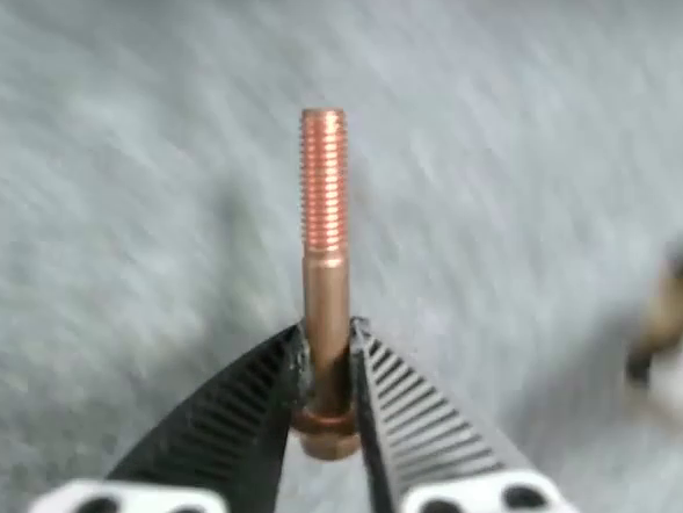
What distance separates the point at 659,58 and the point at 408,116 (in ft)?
0.253

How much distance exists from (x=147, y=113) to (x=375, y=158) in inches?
2.49

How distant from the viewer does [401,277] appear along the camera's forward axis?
0.177 meters

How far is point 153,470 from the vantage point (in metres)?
0.083

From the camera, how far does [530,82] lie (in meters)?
0.152

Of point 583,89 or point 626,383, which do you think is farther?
point 626,383

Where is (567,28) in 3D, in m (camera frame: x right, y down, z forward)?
(0.063, -0.063, 0.146)

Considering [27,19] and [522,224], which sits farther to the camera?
[522,224]

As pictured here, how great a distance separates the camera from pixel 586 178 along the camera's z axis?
171 millimetres

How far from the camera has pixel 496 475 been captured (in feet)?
0.255

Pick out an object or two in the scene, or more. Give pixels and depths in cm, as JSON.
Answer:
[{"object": "copper bolt", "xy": [324, 214], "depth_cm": 11.3}]

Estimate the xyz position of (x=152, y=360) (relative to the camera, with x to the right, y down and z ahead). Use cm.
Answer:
(-6.2, 3.4, 17.3)

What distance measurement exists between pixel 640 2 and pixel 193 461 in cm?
16.2

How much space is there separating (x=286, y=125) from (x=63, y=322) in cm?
9.1

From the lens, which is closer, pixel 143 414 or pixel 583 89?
pixel 583 89

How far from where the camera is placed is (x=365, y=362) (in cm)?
11.1

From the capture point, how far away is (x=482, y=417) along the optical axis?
0.308ft

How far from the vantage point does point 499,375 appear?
0.205 metres
